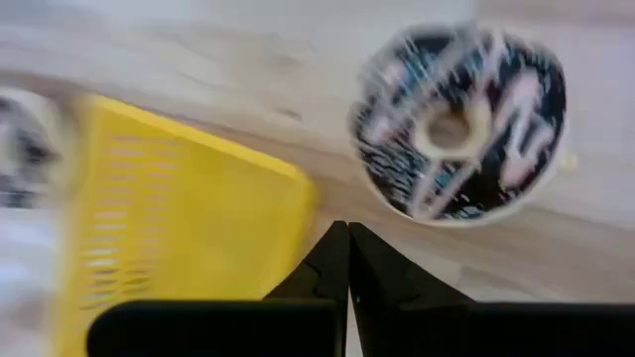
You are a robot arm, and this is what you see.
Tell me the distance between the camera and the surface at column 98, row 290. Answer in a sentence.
The depth of the surface at column 98, row 290 is 176 millimeters.
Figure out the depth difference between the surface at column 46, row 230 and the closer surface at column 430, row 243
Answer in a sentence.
The extra depth of the surface at column 46, row 230 over the surface at column 430, row 243 is 94 millimeters.
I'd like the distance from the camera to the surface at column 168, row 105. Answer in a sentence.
From the viewpoint of this photo, the surface at column 168, row 105 is 204 millimeters away.
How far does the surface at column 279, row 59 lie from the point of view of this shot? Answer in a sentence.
Seen from the camera, the surface at column 279, row 59 lies at a depth of 177 millimeters.
